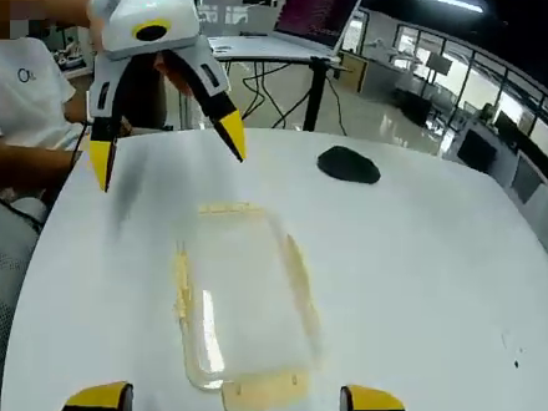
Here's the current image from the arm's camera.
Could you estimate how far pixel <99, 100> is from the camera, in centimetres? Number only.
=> 18.4
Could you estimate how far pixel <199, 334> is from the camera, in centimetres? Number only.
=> 18.1
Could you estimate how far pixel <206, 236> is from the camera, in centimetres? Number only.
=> 26.1
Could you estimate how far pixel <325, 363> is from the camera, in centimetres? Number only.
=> 18.1
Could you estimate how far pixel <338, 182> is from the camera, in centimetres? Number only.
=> 38.6
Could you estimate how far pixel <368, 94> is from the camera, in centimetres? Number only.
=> 433.5
